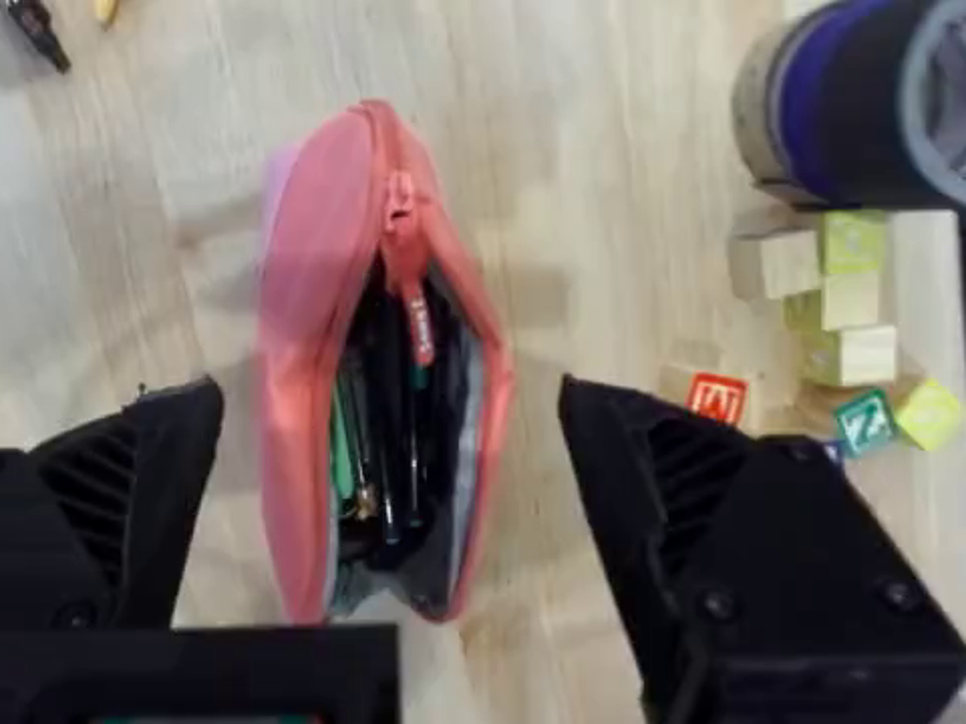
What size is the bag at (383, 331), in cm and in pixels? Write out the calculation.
Physical span ≈ 22.0 cm
Edge pixels: (377, 101), (391, 587)
Span in pixels = sqrt((391 - 377)^2 + (587 - 101)^2) = 486 px
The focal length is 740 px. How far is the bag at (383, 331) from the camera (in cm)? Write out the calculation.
Distance = focal length * physical span / span in pixels = 740 * 22.0 / 486 = 33.5 cm
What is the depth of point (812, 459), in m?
0.14
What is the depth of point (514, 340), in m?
0.38
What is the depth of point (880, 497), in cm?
42.2
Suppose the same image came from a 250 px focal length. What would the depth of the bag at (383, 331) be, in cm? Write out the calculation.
Distance = focal length * physical span / span in pixels = 250 * 22.0 / 486 = 11.3 cm
